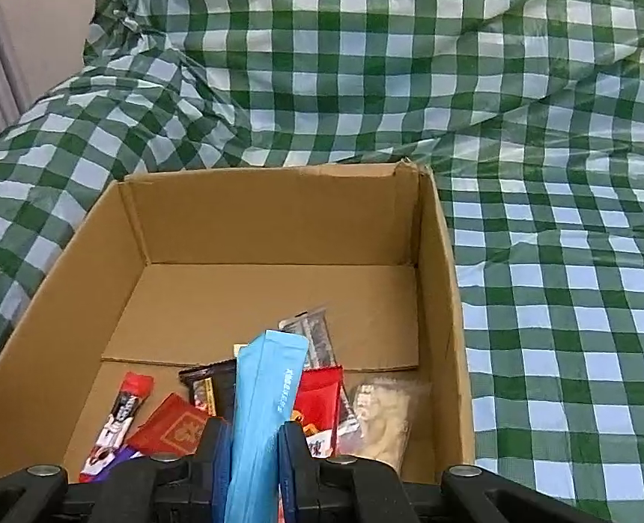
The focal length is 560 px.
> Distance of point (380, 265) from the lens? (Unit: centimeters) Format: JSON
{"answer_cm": 51.5}
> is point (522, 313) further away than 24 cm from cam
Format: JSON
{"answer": true}
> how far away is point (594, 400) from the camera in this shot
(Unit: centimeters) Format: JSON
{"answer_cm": 40.4}
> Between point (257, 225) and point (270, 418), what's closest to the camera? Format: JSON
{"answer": "point (270, 418)"}
